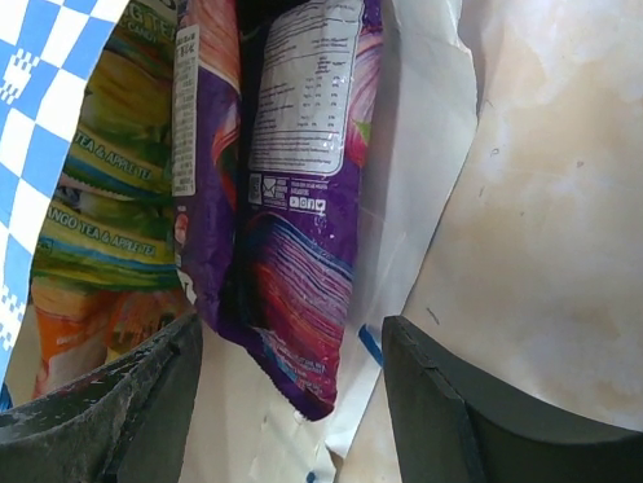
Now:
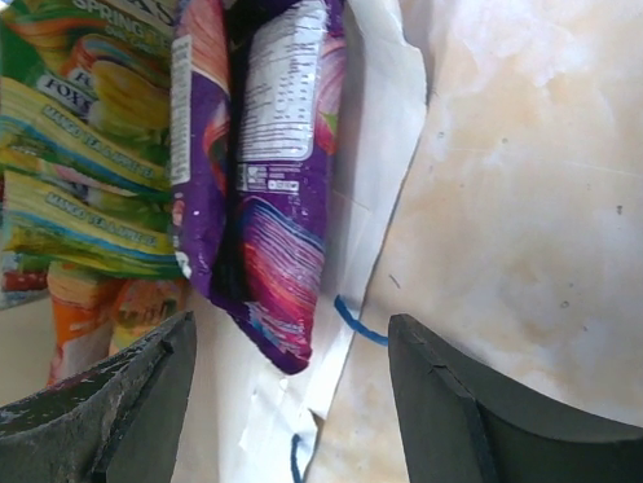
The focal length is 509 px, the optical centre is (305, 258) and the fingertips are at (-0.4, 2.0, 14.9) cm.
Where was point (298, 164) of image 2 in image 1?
[326, 180]
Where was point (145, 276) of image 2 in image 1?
[142, 287]
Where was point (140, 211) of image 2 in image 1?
[137, 218]
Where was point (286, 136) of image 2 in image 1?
[312, 147]
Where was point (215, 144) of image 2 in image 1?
[225, 152]
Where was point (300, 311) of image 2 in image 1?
[325, 348]
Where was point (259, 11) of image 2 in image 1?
out of view
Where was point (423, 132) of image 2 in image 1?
[473, 148]
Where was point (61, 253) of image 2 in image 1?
[49, 267]
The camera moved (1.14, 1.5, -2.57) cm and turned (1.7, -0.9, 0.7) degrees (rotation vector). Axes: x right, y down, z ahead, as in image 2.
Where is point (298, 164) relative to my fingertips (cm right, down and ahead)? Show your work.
Match in image 1: (326, 180)
Lens distortion: small
Corrected for the turn = (326, 180) rotated by (-1.7, 0.9, -0.7) degrees = (333, 195)
Parallax in x = 333 - 298 = 35 px
Pixels from centre = 333 - 305 = 28 px
Depth = (focal length · move right - pixels from centre · move ahead) / parallax = (509 · 1.14 - 28 · (-2.57)) / 35 = (580.26 - (-71.96)) / 35 = 652.22 / 35 = 18.6 cm
Right of the camera = (x - centre x) · depth / focal length = (298 - 305) · 18.6 / 509 = -0.3 cm
Down from the camera = (y - centre y) · depth / focal length = (164 - 258) · 18.6 / 509 = -3.4 cm
From the fingertips = (right, down, depth) - fingertips = (-0.3, -3.4, 18.6) - (-0.4, 2.0, 14.9) = (0.1, -5.4, 3.7) cm
Is that point where the fingertips would close? no
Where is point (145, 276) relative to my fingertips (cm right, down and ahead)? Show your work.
Match in image 1: (142, 287)
Lens distortion: small
Corrected for the turn = (142, 287) rotated by (-1.7, 0.9, -0.7) degrees = (151, 304)
Parallax in y = 304 - 276 = 28 px
Pixels from centre = 304 - 258 = 46 px
Depth = (focal length · move down - pixels from centre · move ahead) / parallax = (509 · 1.5 - 46 · (-2.57)) / 28 = (763.5 - (-118.22)) / 28 = 881.72 / 28 = 31.5 cm
Right of the camera = (x - centre x) · depth / focal length = (145 - 305) · 31.5 / 509 = -9.9 cm
Down from the camera = (y - centre y) · depth / focal length = (276 - 258) · 31.5 / 509 = 1.1 cm
From the fingertips = (right, down, depth) - fingertips = (-9.9, 1.1, 31.5) - (-0.4, 2.0, 14.9) = (-9.5, -0.9, 16.6) cm
Is that point where the fingertips would close? no
